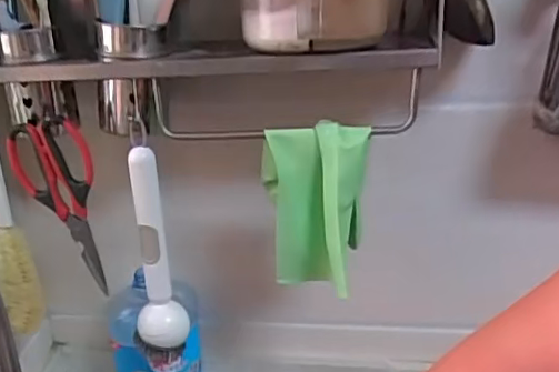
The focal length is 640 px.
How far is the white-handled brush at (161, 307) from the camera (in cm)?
68.7
